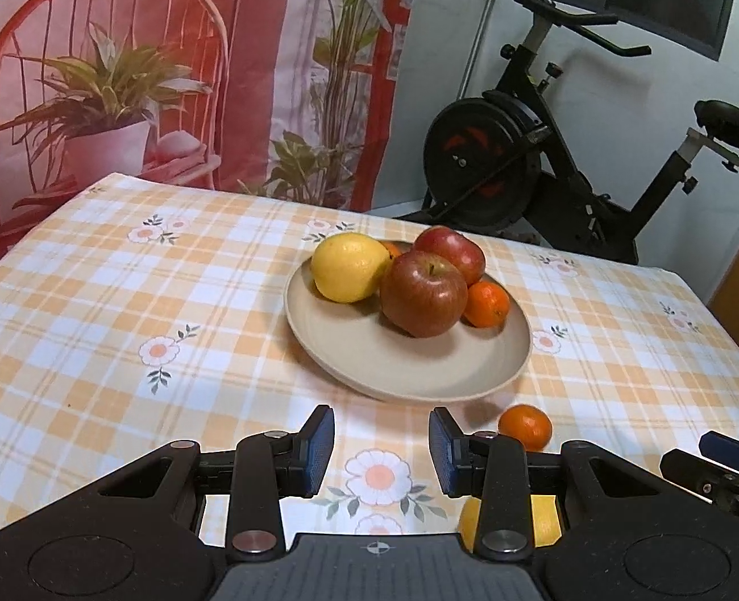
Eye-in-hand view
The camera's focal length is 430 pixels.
- Camera distance of the exercise bike at <547, 157>? Answer in a sentence.
- The exercise bike at <547, 157> lies at roughly 118.8 centimetres from the camera.
- Tell me the distance from the viewpoint to the spot at pixel <257, 176>. Answer in a sentence.
- The camera sees the spot at pixel <257, 176> at a depth of 80.5 centimetres.
- Could you figure out which of the yellow lemon at <347, 267> and the printed red backdrop at <104, 71> is farther away? Answer in a sentence.
- Comparing the yellow lemon at <347, 267> with the printed red backdrop at <104, 71>, the object at greater depth is the printed red backdrop.
